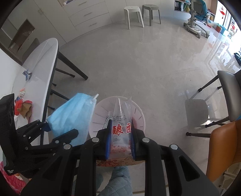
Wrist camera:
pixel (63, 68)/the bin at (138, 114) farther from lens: pixel (63, 68)
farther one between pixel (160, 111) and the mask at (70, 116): pixel (160, 111)
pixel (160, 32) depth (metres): 1.207
